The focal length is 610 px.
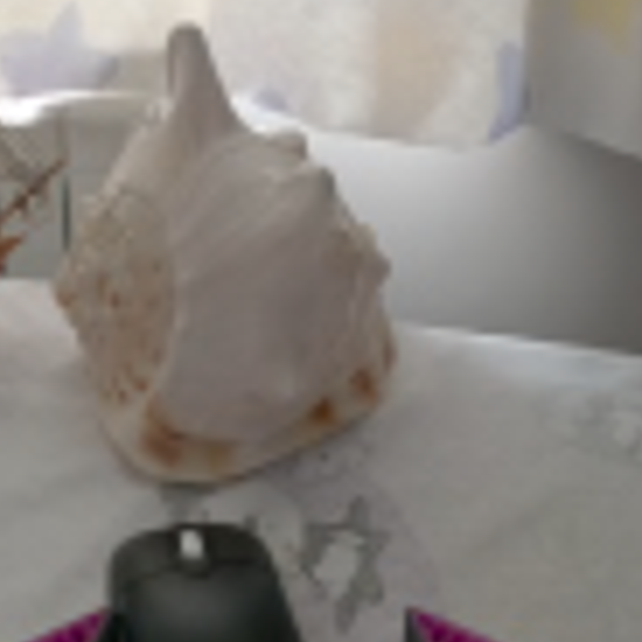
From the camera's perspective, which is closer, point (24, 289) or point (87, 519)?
point (87, 519)

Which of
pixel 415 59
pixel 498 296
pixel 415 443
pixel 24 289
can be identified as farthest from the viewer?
pixel 498 296

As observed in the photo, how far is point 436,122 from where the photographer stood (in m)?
0.455

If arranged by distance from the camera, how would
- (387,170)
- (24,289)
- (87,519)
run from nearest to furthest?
(87,519), (24,289), (387,170)

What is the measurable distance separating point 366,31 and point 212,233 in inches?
12.26

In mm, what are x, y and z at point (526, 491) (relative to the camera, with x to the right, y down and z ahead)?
(105, 83, 287)

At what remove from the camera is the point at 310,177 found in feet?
0.764

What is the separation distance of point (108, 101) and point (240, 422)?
41.3 cm

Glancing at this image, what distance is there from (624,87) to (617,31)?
0.055 metres

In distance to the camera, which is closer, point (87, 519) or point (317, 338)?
point (87, 519)

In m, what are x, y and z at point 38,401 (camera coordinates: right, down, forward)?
(-0.151, 0.041, 0.301)

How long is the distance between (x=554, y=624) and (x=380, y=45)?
0.432m

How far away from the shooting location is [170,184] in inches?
10.49

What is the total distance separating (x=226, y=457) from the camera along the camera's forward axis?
10.53 inches

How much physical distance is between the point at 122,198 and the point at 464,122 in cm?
28.5

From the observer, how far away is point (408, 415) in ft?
1.090

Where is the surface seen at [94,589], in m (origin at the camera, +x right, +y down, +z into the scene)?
(-0.086, 0.101, 0.205)

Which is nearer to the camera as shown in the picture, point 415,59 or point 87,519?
point 87,519

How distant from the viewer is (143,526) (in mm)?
238

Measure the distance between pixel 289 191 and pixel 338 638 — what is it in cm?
17.0

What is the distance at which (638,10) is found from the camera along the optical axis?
17.38 inches

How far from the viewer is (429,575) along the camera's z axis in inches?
9.21

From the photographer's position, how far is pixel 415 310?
695mm
